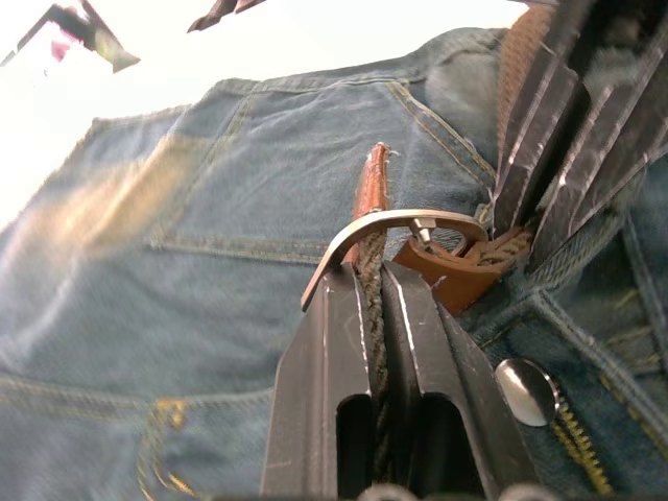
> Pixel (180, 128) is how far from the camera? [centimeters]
31.9cm.
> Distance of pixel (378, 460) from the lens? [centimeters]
Pixel (378, 460) sits about 6.8cm away.
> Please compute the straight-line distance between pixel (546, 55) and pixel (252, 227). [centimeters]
The distance is about 15.7cm.
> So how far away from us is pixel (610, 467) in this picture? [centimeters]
Maybe 10.0cm.
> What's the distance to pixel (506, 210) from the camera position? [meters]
Depth: 0.118m.
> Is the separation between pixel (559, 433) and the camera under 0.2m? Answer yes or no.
yes
